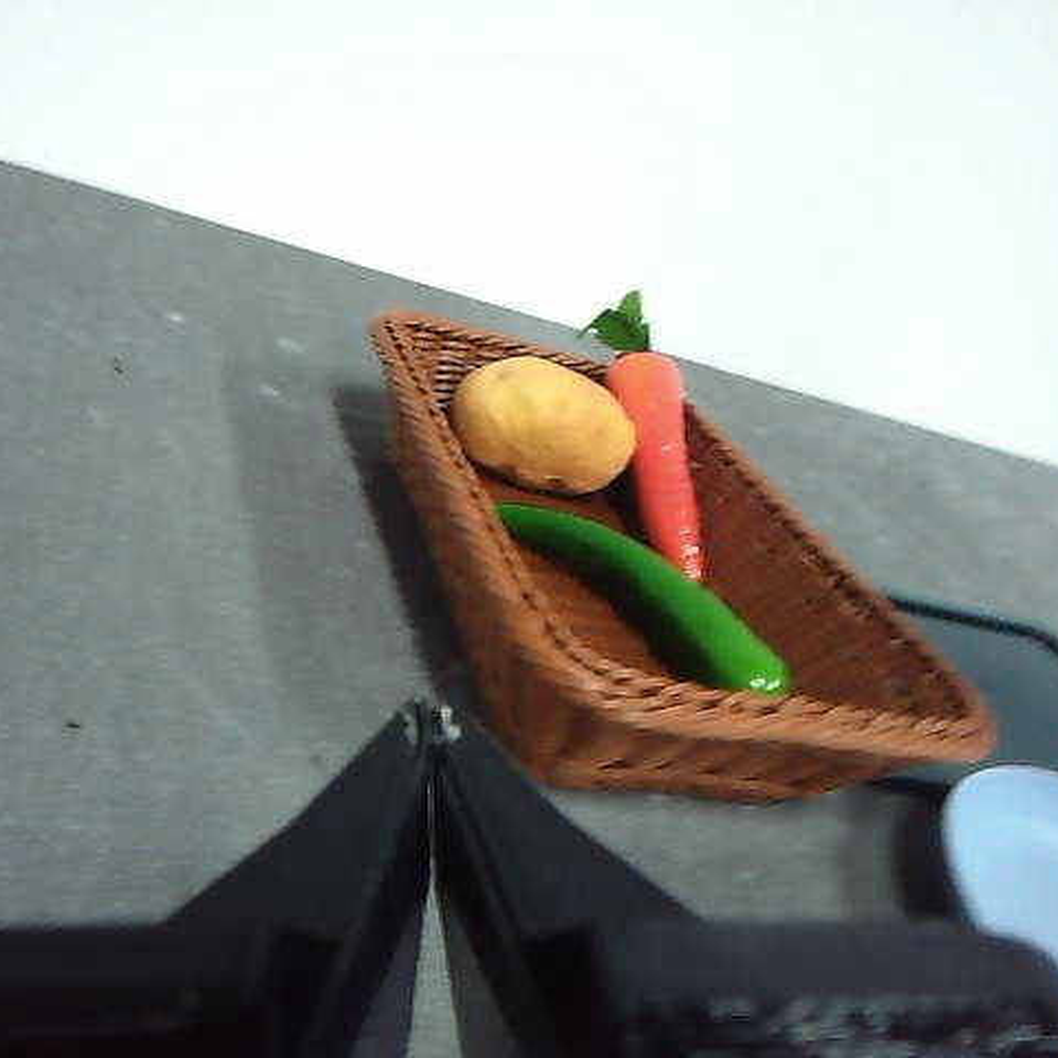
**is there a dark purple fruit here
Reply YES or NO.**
NO

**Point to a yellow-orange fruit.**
column 543, row 426

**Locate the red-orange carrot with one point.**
column 662, row 452

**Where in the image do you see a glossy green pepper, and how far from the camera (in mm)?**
column 646, row 598, 409 millimetres

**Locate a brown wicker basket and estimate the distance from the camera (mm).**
column 591, row 684, 286 millimetres

